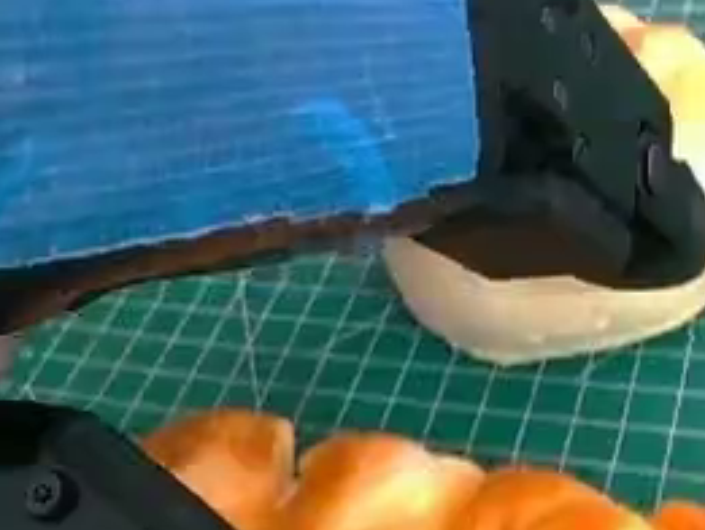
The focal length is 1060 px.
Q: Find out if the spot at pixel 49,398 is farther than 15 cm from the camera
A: Yes
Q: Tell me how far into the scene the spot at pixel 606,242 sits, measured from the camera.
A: 12.7 cm
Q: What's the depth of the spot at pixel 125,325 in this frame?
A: 25.6 cm
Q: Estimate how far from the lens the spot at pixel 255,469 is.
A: 16.4 cm
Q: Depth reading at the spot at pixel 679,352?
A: 20.8 cm
